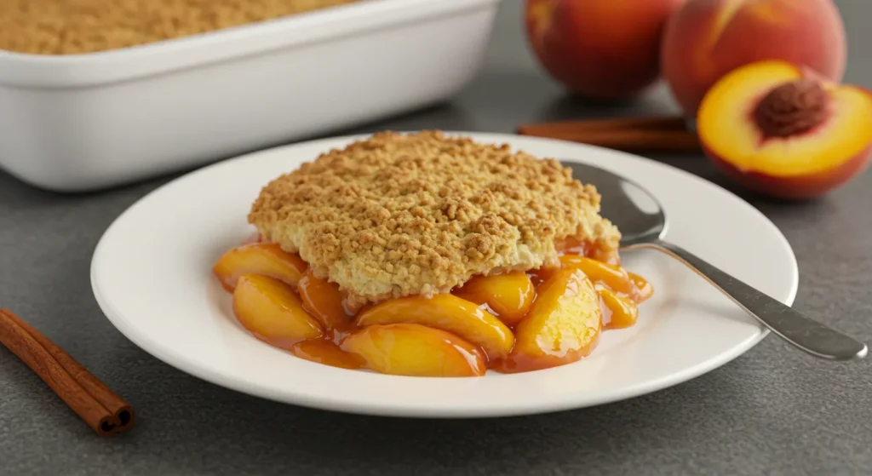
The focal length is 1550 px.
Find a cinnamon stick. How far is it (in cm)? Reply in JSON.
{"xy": [621, 134], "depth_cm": 73.5}
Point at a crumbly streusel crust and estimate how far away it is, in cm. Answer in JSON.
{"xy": [427, 215], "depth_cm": 50.7}
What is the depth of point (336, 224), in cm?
50.9
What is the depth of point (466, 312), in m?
0.48
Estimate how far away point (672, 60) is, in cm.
72.8
